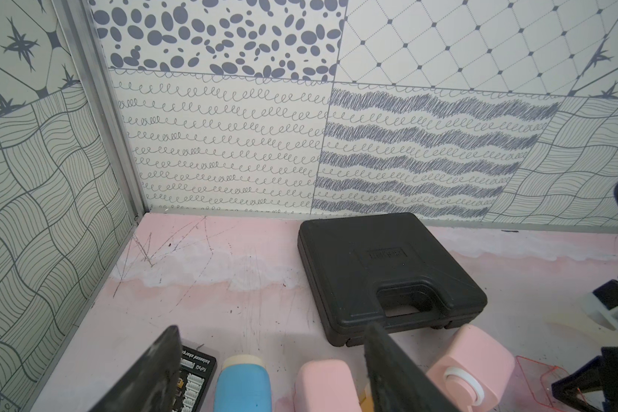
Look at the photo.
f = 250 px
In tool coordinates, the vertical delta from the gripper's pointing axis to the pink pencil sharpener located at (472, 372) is one hundred eighty-six millimetres down.
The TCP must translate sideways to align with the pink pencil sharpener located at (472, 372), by two hundred ten millimetres to the right.
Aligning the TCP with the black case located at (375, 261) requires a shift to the right.
